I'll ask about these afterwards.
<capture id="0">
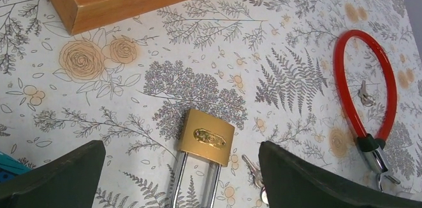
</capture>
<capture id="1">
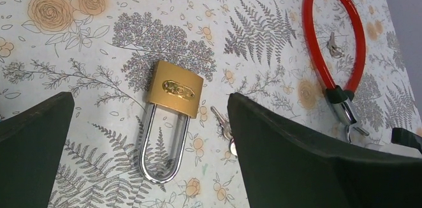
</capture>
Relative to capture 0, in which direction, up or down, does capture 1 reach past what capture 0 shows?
down
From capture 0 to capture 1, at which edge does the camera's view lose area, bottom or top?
top
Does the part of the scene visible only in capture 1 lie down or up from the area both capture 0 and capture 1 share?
down
